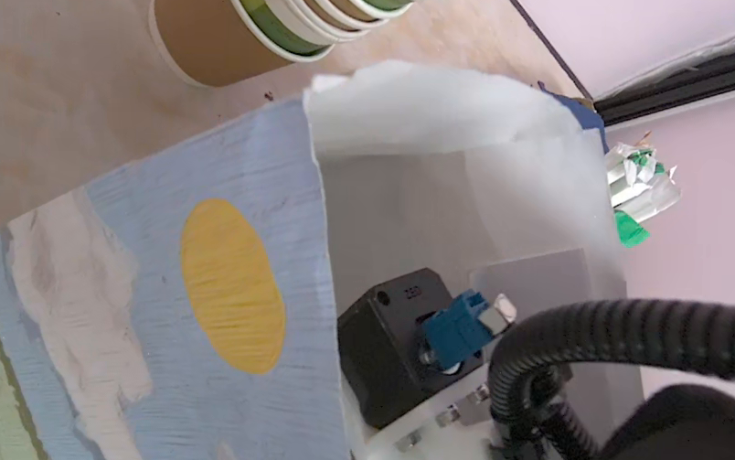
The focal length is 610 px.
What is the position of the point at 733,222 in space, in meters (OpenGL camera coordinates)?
(0.490, 0.005, -0.819)

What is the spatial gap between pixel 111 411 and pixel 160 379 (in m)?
0.025

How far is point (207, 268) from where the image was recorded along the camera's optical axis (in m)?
0.114

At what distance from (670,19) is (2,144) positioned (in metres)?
0.827

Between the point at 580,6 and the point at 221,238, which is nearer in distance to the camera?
the point at 221,238

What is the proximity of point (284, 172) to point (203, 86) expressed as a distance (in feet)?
1.093

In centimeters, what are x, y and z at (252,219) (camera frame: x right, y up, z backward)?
(-1.9, 0.1, -10.6)

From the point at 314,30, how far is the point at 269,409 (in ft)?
0.824

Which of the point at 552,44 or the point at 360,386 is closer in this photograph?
the point at 360,386

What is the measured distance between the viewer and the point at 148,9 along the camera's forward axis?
1.292 feet

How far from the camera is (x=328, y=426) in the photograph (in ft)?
0.320

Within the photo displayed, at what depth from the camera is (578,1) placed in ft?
2.741

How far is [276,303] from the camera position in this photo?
0.340 ft

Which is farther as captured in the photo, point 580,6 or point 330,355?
point 580,6

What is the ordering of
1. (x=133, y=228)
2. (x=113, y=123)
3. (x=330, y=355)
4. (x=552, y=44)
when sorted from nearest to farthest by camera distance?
(x=330, y=355) → (x=133, y=228) → (x=113, y=123) → (x=552, y=44)

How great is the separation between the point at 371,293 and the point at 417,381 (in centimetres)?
2.5

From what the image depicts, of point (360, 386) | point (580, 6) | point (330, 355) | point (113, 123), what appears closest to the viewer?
point (330, 355)

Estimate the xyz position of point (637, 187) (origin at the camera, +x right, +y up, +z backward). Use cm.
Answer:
(19.9, 2.6, -45.7)

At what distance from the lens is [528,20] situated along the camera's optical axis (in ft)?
2.817

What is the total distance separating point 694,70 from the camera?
0.919m

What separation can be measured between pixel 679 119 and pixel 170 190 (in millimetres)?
956

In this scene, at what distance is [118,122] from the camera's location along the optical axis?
36.5 centimetres

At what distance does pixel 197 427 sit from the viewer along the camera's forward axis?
122 mm
